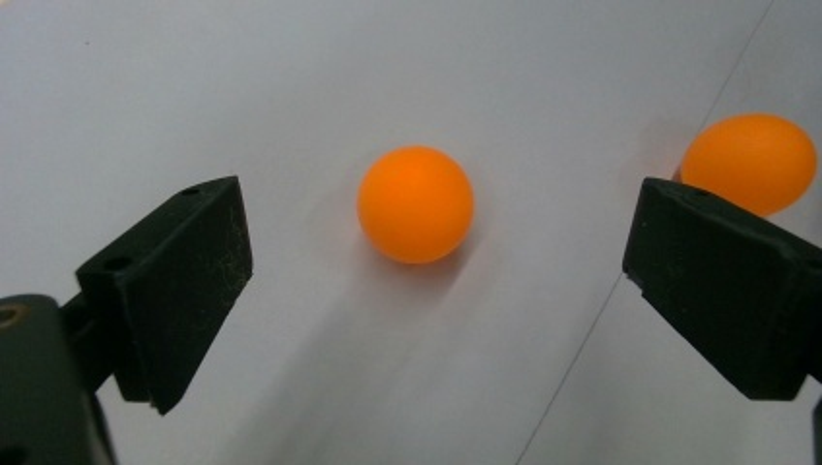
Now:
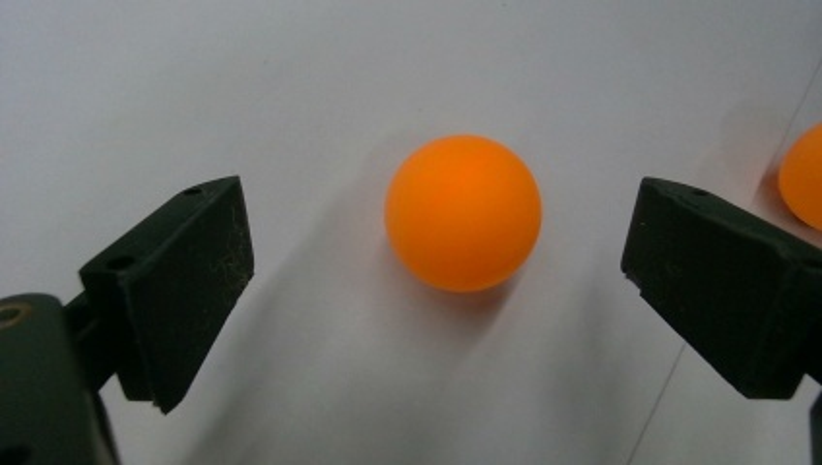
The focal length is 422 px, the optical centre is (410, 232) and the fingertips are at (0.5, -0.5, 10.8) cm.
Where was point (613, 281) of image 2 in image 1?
[547, 258]
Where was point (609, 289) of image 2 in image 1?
[544, 264]
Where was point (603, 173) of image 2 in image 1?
[540, 175]
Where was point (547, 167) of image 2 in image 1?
[494, 172]
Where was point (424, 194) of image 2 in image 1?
[385, 190]
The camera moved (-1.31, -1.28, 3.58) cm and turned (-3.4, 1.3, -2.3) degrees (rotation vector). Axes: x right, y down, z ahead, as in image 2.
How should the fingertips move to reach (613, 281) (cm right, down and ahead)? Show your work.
Same point in image 1: (547, 258)
Lens distortion: small
With the camera's turn undone = (547, 258) rotated by (3.4, -1.3, 2.3) degrees = (536, 238)
Shift in x = 536 - 613 = -77 px
Pixels from centre = 536 - 410 = 126 px
Depth = (focal length × move right - pixels from centre × move ahead) / shift = (422 × (-1.31) - 126 × 3.58) / (-77) = (-552.82 - 451.08) / (-77) = -1003.9 / (-77) = 13.0 cm
Right of the camera = (x - centre x) × depth / focal length = (613 - 410) × 13.0 / 422 = 6.3 cm
Down from the camera = (y - centre y) × depth / focal length = (281 - 232) × 13.0 / 422 = 1.5 cm
From the fingertips = (right, down, depth) - fingertips = (6.3, 1.5, 13.0) - (0.5, -0.5, 10.8) = (5.8, 2.0, 2.2) cm
Between the fingers? no
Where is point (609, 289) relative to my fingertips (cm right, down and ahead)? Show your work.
Same point in image 1: (544, 264)
Lens distortion: small
With the camera's turn undone = (544, 264) rotated by (3.4, -1.3, 2.3) degrees = (532, 244)
Shift in x = 532 - 609 = -77 px
Pixels from centre = 532 - 410 = 122 px
Depth = (focal length × move right - pixels from centre × move ahead) / shift = (422 × (-1.31) - 122 × 3.58) / (-77) = (-552.82 - 436.76) / (-77) = -989.58 / (-77) = 12.9 cm
Right of the camera = (x - centre x) × depth / focal length = (609 - 410) × 12.9 / 422 = 6.1 cm
Down from the camera = (y - centre y) × depth / focal length = (289 - 232) × 12.9 / 422 = 1.7 cm
From the fingertips = (right, down, depth) - fingertips = (6.1, 1.7, 12.9) - (0.5, -0.5, 10.8) = (5.6, 2.2, 2.1) cm
Between the fingers? no
